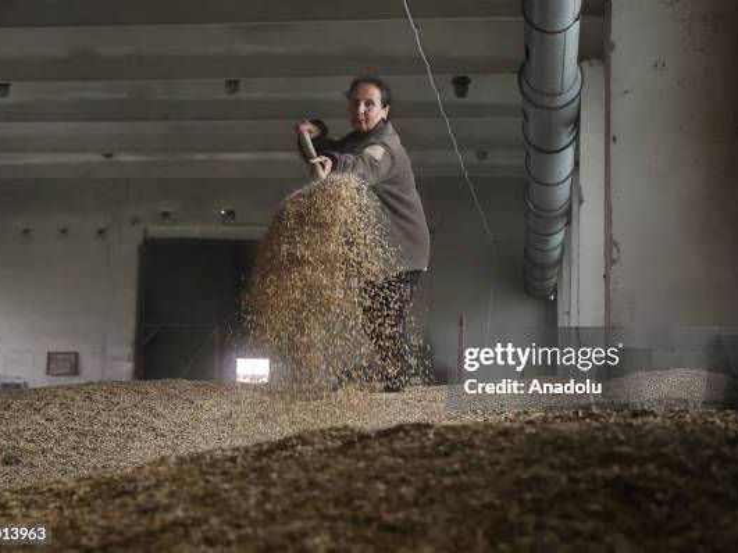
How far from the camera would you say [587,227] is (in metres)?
6.94

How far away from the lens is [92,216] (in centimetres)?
1169

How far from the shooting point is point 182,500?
55.2 inches

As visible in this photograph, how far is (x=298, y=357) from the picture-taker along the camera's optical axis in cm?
324

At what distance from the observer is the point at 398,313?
3494 millimetres

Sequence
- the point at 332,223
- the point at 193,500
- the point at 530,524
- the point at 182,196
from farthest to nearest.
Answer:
the point at 182,196
the point at 332,223
the point at 193,500
the point at 530,524

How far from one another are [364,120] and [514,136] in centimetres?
582

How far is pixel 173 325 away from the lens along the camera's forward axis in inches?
447

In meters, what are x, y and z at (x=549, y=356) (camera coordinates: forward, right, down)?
(3.35, 0.66, 0.29)

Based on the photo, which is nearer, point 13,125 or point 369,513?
point 369,513

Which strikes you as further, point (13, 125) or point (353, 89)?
point (13, 125)

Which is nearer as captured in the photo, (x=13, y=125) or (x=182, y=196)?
(x=13, y=125)

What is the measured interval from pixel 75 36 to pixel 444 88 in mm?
2996

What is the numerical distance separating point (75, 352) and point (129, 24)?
5.93m

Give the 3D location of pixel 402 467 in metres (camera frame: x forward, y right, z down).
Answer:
(1.40, 0.05, 0.29)

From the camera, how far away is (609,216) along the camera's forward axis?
440 centimetres

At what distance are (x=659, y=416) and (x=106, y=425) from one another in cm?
201

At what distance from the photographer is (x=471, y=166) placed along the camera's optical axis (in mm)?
10560

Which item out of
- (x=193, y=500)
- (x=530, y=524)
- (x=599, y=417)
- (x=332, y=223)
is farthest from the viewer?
(x=332, y=223)

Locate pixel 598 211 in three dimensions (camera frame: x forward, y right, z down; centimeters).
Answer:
(681, 171, -48)

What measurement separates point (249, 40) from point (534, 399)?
14.9ft

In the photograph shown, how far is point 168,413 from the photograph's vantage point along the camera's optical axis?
11.6ft

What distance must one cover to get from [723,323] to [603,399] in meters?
1.29
